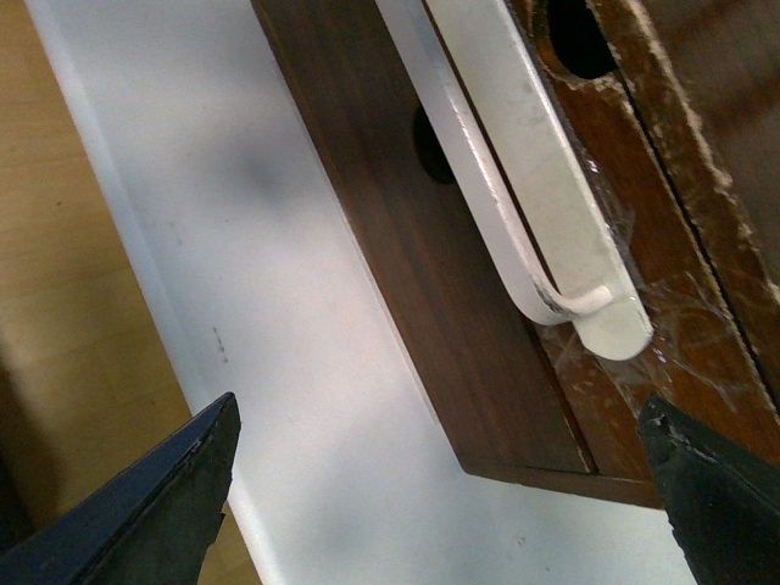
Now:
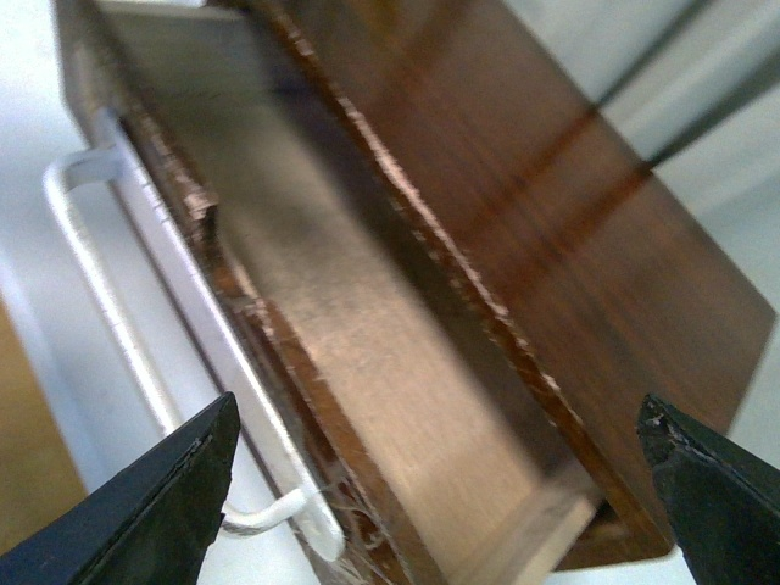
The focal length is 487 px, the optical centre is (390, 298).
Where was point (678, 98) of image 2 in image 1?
out of view
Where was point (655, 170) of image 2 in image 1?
out of view
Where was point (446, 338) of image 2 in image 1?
hidden
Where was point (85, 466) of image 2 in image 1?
[152, 294]
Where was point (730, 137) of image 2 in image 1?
out of view
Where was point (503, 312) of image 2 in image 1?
[731, 182]
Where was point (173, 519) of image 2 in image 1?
on the gripper
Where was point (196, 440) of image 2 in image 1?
on the gripper
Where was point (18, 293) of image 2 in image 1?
[81, 87]
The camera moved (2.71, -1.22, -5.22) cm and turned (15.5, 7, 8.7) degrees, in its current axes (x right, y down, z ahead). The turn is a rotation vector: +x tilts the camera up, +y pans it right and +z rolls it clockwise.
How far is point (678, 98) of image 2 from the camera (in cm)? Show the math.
Same point in image 1: out of view, so can't triangulate
Estimated depth ≈ 39.6 cm
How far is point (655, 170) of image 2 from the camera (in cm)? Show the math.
Same point in image 1: out of view, so can't triangulate
Estimated depth ≈ 42.8 cm
